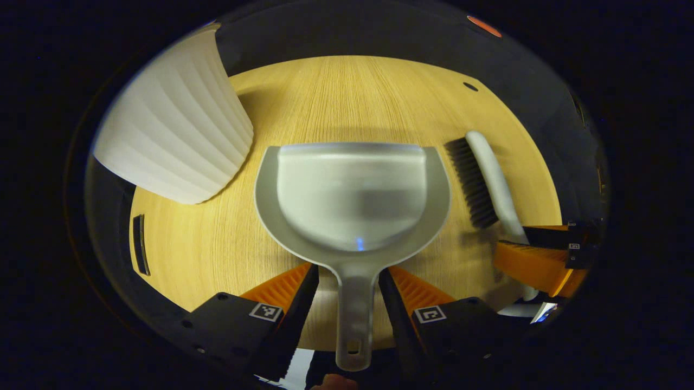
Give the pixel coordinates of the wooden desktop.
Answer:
(336, 92)

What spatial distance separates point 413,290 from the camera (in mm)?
88

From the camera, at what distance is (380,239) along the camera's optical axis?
0.512 ft

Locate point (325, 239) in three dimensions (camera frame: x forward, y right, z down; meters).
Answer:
(0.157, -0.019, 0.044)

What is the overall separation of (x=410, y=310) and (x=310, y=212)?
0.129 metres

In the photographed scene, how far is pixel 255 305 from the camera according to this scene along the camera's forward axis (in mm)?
62

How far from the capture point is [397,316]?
0.072 metres

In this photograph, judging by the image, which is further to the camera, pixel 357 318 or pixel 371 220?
pixel 371 220

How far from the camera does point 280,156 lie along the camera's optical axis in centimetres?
17.4

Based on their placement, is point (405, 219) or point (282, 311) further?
point (405, 219)

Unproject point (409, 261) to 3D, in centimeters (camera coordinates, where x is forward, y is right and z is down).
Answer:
(16.2, 6.7, 7.6)

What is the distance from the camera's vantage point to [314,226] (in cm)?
16.2

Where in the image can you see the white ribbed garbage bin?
[173,124]

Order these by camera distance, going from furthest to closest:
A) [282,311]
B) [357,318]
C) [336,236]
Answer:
[336,236] → [357,318] → [282,311]

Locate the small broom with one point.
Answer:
[488, 179]

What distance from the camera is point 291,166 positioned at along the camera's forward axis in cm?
17.5

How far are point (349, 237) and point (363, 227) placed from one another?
0.017 m

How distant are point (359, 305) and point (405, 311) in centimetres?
3.9

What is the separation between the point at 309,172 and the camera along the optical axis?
0.174 m

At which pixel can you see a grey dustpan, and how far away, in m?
(352, 195), 0.169 m
